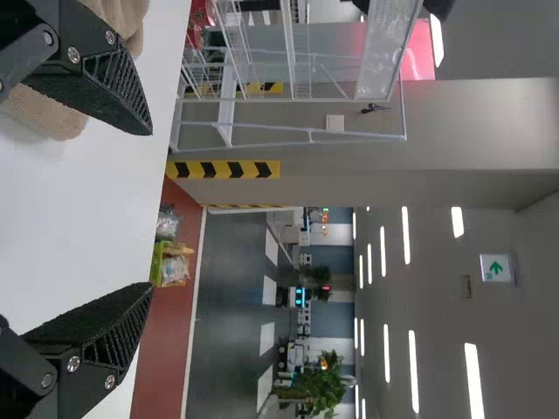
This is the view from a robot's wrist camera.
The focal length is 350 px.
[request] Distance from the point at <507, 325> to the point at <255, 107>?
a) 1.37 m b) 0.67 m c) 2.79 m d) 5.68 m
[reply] c)
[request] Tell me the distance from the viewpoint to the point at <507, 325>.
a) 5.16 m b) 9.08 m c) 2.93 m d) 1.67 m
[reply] c)
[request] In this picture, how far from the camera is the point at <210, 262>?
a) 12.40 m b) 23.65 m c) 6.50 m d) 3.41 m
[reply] d)
